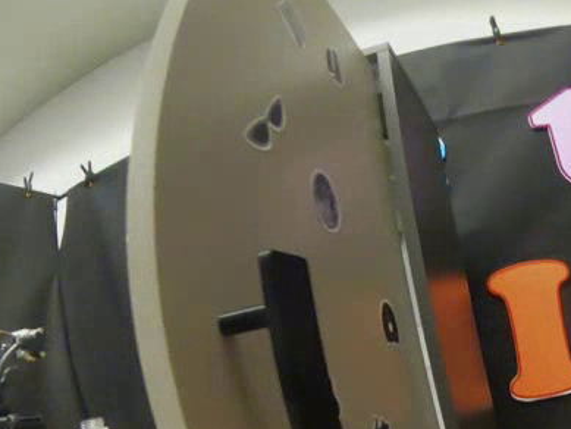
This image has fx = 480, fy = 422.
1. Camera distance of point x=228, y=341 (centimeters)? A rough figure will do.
16 cm.
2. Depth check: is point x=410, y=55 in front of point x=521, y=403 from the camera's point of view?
No.
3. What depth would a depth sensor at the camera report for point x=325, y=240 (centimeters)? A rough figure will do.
27 cm.
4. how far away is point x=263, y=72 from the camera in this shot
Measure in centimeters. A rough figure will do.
25 cm.
